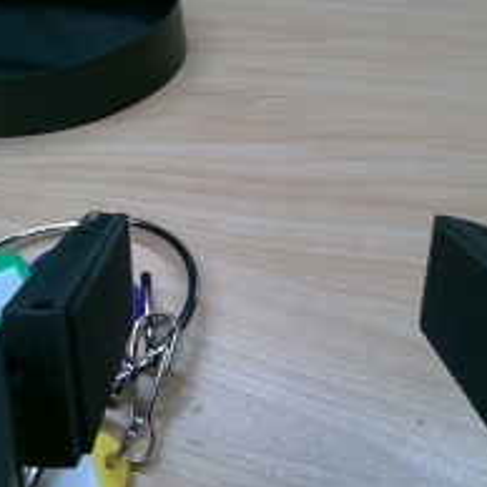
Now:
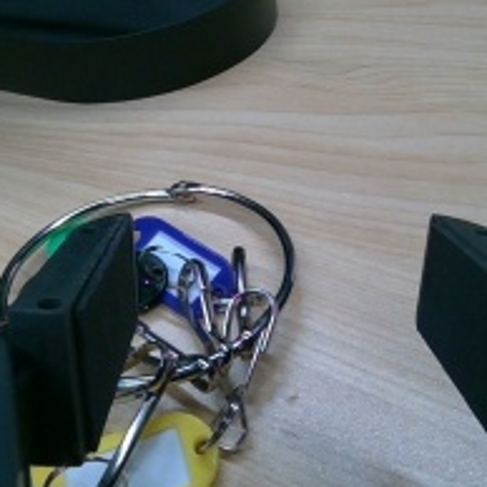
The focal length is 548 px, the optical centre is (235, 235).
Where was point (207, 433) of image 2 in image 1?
[116, 447]
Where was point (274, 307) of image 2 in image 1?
[177, 326]
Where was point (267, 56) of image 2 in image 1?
[175, 88]
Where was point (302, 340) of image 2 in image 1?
[206, 355]
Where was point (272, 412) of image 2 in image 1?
[178, 424]
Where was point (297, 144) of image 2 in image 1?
[204, 172]
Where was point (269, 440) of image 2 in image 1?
[176, 450]
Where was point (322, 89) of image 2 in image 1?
[228, 119]
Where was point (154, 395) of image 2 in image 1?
hidden
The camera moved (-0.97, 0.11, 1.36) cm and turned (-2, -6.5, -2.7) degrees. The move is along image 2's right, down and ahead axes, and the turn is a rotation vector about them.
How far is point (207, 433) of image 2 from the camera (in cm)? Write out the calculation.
Match in image 1: (116, 447)
Lens distortion: small
Without the rotation = (116, 447) rotated by (2, 6.5, 2.7) degrees = (172, 417)
Disparity in x = 172 - 207 = -35 px
Pixels from centre = 172 - 235 = -63 px
Depth = (focal length * move right - pixels from centre * move ahead) / disparity = (548 * (-0.97) - (-63) * 1.36) / (-35) = (-531.56 - (-85.68)) / (-35) = -445.88 / (-35) = 12.7 cm
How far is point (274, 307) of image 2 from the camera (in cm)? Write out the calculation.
Match in image 1: (177, 326)
Lens distortion: small
Without the rotation = (177, 326) rotated by (2, 6.5, 2.7) degrees = (236, 305)
Disparity in x = 236 - 274 = -38 px
Pixels from centre = 236 - 235 = 1 px
Depth = (focal length * move right - pixels from centre * move ahead) / disparity = (548 * (-0.97) - 1 * 1.36) / (-38) = (-531.56 - 1.36) / (-38) = -532.92 / (-38) = 14.0 cm
